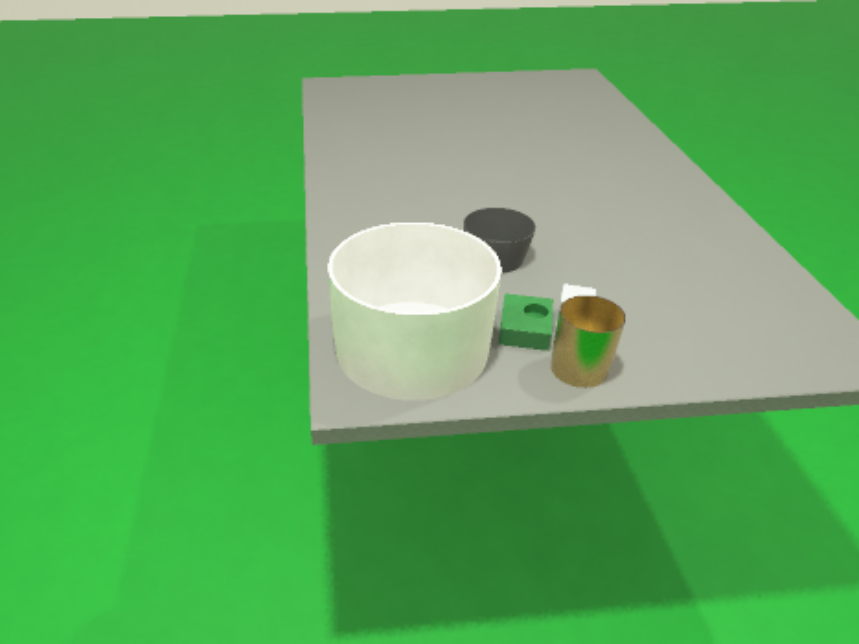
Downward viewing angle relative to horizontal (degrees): 36 degrees
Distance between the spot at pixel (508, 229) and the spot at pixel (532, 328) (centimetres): 28.0 centimetres
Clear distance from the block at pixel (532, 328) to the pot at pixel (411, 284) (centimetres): 1.5 centimetres
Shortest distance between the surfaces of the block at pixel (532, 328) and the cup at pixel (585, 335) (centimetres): 1.3 centimetres
